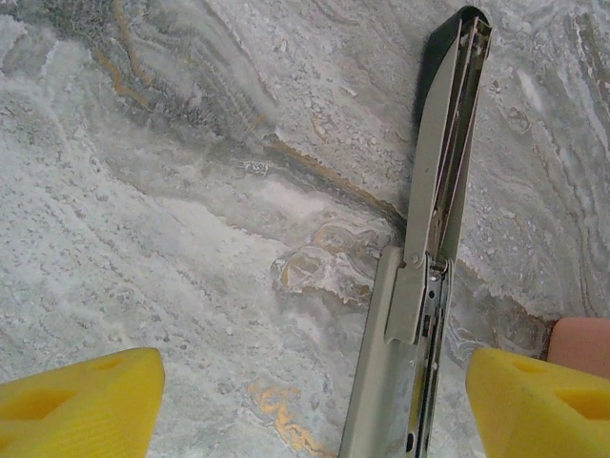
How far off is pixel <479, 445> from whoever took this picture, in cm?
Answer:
23.3 centimetres.
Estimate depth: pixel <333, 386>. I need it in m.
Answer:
0.194 metres.
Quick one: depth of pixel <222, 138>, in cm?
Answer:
17.4 centimetres.
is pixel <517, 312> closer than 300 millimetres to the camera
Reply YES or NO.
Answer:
YES.
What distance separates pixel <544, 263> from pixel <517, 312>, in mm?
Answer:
43 millimetres.
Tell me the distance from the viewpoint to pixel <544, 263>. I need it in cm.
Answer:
26.1 centimetres.
